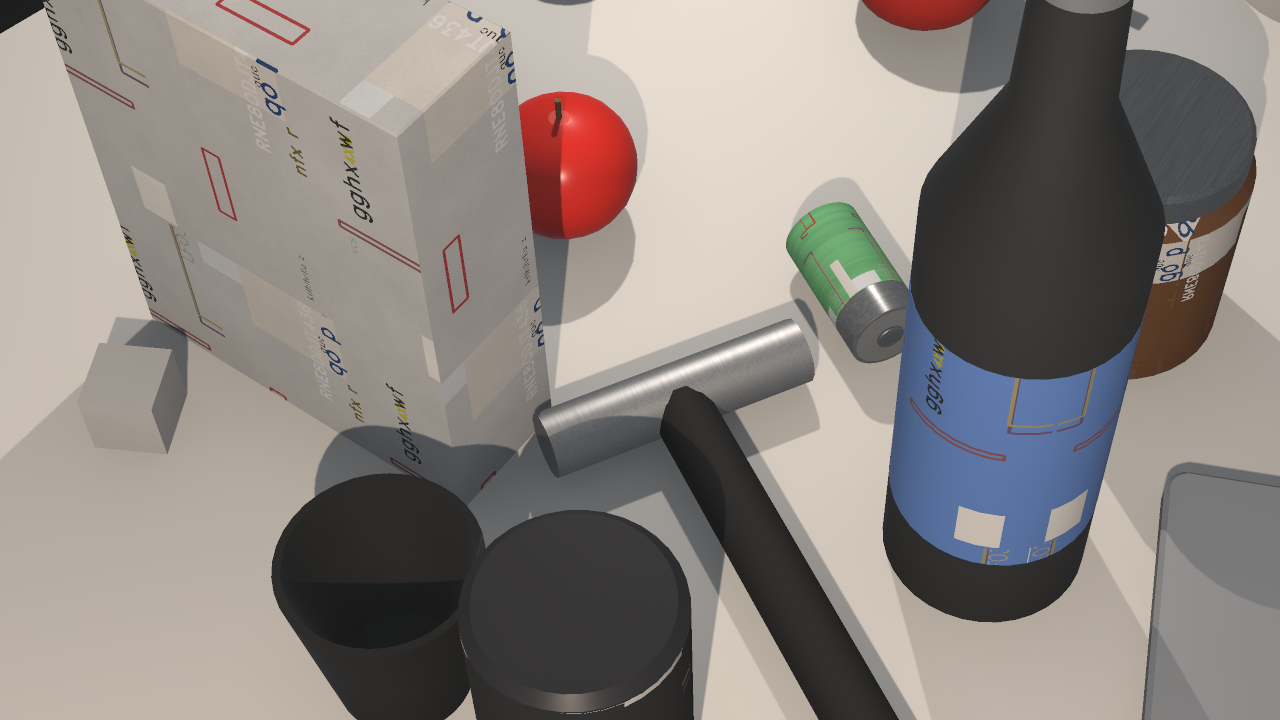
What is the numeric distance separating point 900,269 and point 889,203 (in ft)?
0.121

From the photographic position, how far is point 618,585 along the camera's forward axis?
2.187 ft

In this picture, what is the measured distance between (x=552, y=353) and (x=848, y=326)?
0.122m

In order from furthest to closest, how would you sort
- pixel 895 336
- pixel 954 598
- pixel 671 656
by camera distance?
pixel 895 336 → pixel 954 598 → pixel 671 656

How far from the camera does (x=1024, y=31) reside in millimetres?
590

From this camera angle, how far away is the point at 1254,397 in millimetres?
838

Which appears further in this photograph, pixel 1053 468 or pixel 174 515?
pixel 174 515

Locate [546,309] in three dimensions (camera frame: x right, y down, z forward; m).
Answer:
(-0.039, -0.021, 0.877)

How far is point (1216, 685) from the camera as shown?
0.748 meters

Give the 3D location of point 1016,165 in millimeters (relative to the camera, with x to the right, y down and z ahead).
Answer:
(110, -57, 615)

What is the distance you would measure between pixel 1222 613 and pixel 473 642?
11.22 inches

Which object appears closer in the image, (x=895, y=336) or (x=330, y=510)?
(x=330, y=510)

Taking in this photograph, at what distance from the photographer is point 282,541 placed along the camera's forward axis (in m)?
0.721

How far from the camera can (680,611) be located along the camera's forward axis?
661 millimetres

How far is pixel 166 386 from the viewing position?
2.721 ft

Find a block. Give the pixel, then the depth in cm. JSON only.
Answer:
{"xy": [132, 398], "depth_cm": 81.8}

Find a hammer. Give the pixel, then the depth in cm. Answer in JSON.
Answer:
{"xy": [729, 493], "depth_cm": 78.8}

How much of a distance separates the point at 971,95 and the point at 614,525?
1.153 ft

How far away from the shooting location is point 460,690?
0.754 meters
